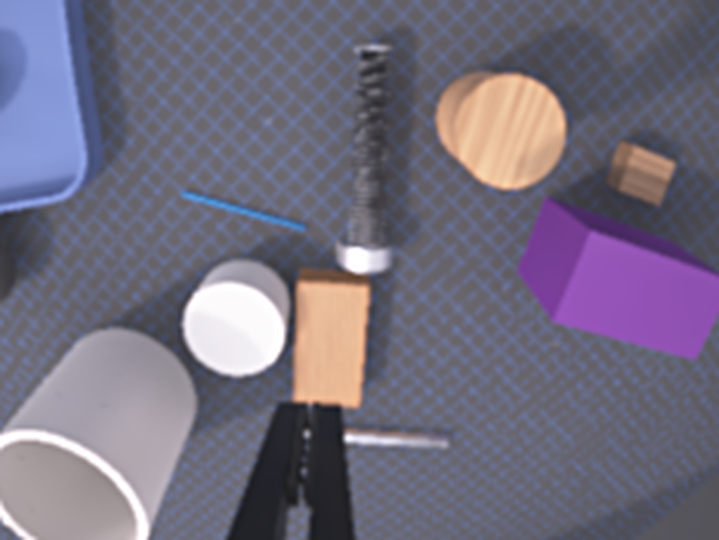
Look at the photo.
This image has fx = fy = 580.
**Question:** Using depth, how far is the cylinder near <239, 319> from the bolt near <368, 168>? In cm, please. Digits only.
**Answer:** 8.8

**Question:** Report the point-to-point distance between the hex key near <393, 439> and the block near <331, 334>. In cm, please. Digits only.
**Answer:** 7.8

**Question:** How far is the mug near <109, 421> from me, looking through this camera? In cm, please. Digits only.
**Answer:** 22.5

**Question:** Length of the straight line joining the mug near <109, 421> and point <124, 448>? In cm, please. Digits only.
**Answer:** 1.4

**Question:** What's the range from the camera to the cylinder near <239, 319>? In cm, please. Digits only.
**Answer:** 25.5

